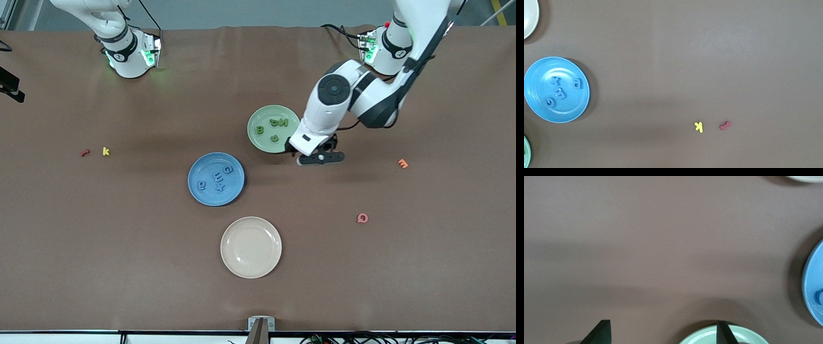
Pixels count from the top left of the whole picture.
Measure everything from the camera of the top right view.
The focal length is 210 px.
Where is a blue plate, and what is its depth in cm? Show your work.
Pixel: (537, 80)
Opposite edges: (556, 56), (556, 122)
Size in the image = 122 - 56 = 66 px
Actual size: about 19.8 cm
Depth = focal length * actual size / size in the image = 210 * 19.8 / 66 = 63.0 cm
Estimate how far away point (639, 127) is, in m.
0.660
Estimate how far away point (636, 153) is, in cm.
67.5
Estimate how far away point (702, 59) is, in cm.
62.0
